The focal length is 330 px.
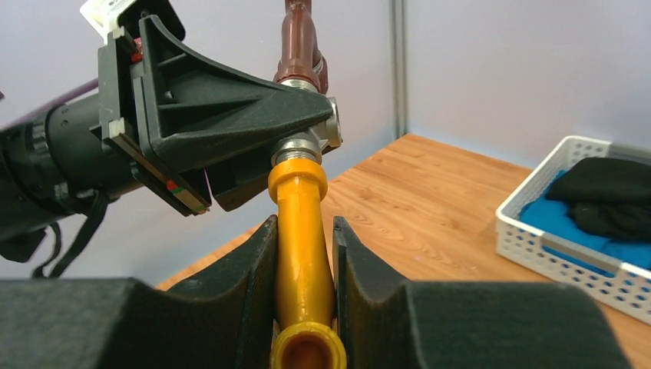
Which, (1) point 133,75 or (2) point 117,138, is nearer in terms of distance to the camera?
(2) point 117,138

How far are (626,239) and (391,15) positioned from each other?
2.016ft

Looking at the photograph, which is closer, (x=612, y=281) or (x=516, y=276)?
(x=612, y=281)

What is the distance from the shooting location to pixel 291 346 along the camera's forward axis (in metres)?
0.095

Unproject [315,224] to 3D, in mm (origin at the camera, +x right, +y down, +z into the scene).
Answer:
(-3, 16, 129)

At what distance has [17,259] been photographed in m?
0.194

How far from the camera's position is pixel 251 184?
184mm

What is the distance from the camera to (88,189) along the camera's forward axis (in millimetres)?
173

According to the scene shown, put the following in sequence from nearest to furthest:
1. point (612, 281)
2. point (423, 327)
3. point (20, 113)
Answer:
point (423, 327) → point (612, 281) → point (20, 113)

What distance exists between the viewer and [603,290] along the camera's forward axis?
0.407m

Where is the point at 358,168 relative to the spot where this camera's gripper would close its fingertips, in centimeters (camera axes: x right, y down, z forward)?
(9.0, -5.2, 63.1)

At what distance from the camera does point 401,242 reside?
22.15 inches

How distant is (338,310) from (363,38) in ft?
2.384

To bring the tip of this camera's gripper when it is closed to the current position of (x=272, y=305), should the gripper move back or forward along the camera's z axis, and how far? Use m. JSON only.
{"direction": "back", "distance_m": 0.041}

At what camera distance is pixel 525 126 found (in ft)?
2.182

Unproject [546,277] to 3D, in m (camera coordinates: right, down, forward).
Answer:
(0.315, 0.134, 0.460)

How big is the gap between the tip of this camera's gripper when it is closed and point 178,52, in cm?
11.9

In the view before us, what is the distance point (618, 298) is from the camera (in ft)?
1.306

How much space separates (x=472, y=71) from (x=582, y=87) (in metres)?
0.199

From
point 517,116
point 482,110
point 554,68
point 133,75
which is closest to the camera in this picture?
point 133,75

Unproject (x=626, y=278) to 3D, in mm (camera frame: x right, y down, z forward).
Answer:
(349, 110, 375)

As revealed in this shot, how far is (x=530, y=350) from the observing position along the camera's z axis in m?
0.031

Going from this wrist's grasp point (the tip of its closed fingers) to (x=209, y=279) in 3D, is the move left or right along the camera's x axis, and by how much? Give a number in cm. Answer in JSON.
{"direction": "left", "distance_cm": 2.1}

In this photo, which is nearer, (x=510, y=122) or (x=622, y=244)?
(x=622, y=244)

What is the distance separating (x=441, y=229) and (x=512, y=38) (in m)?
0.383

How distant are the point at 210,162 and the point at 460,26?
0.693m

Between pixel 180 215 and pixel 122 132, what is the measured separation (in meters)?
0.507
